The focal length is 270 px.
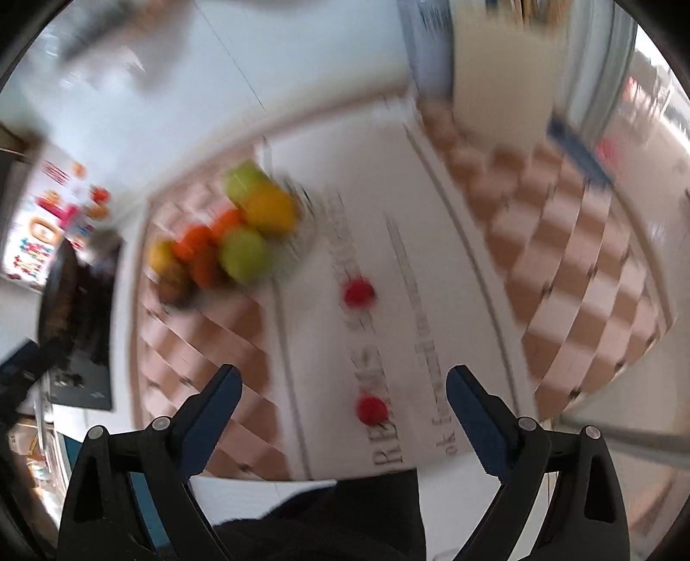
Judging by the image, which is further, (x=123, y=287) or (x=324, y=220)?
(x=123, y=287)

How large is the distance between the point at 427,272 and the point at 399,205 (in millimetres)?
93

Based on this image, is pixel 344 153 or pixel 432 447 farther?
pixel 344 153

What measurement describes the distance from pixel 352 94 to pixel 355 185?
0.229 meters

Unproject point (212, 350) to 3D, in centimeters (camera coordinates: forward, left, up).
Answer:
(31.4, 17.1, -7.5)

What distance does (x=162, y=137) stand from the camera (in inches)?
14.20

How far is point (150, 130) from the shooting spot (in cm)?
33.3

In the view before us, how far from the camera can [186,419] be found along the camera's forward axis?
0.226 feet

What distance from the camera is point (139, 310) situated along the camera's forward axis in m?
0.383

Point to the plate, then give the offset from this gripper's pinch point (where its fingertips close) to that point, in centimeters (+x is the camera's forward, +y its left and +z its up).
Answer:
(305, 228), offset (18.0, 4.7, 11.3)

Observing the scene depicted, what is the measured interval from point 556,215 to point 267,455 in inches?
17.92

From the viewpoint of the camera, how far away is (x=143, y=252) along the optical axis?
0.430m

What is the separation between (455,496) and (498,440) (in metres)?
1.072

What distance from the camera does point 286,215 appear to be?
11.42 inches

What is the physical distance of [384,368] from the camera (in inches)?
10.05

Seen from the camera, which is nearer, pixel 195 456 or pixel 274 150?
pixel 195 456

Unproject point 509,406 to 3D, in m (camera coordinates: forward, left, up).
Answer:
(0.209, -0.165, -0.113)

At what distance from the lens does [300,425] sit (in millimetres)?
258
